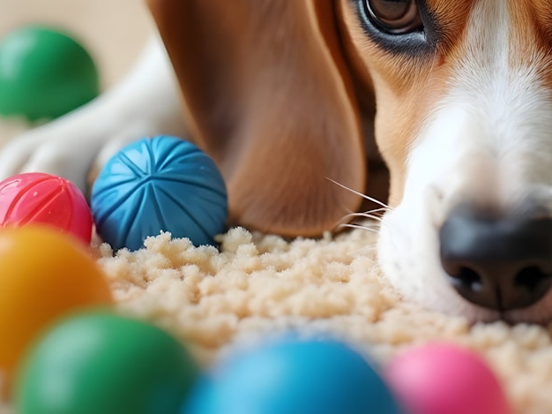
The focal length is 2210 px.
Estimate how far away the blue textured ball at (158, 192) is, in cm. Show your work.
Endpoints: (90, 195), (227, 194)
Real size ≈ 4.1 cm
Size in the image = √((227 - 90)² + (195 - 194)²) = 137 px
Distance = focal length × real size / size in the image = 2210 × 4.1 / 137 = 66.1 cm
